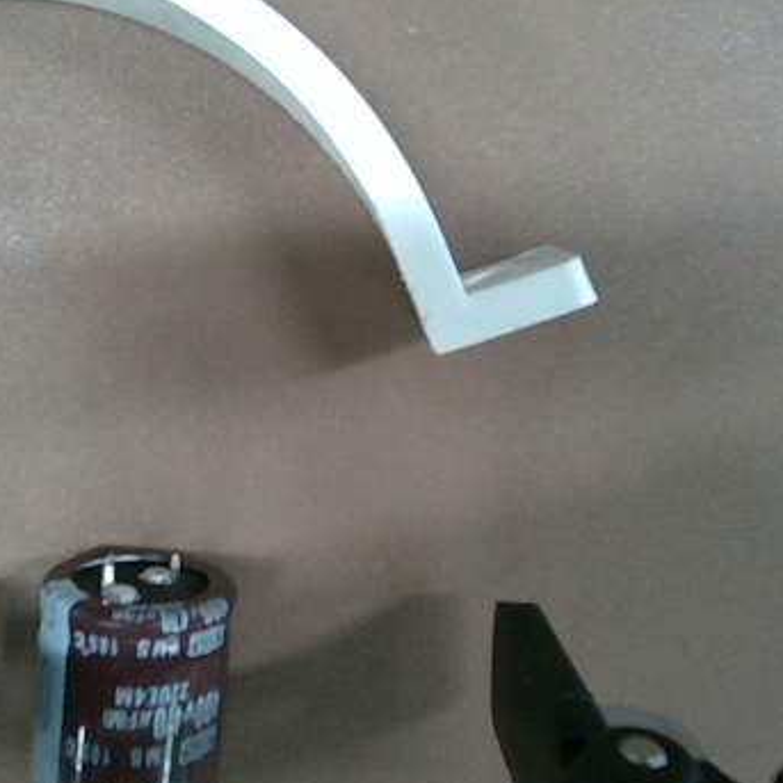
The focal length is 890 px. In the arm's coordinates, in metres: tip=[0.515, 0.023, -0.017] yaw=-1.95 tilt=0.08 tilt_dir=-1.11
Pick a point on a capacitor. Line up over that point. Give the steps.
Capacitor: at (138, 706)
Where the gripper would land: (232, 650)
Error right in the image: about -0.013 m
Error up in the image: about 0.008 m (measured in the arm's xy plane; from this camera angle, the point appears below the landing spot)
Image right, in the arm's axes = (cos(yaw), sin(yaw)) = (cos(-1.95), sin(-1.95)) = (-0.370, -0.929)
Image up, in the arm's axes = (-sin(yaw), cos(yaw)) = (0.929, -0.370)
Move = error right * image right + error up * image up = -0.013 * (-0.370, -0.929) + 0.008 * (0.929, -0.370) = (0.012, 0.009) m
Goal = tip + move = (0.515, 0.023) + (0.012, 0.009) = (0.527, 0.032) m
Distance to move = sqrt(0.012^2 + 0.009^2) = 0.015 m
Already lined up (within 0.02 m)? 0.015 < 0.02, so yes
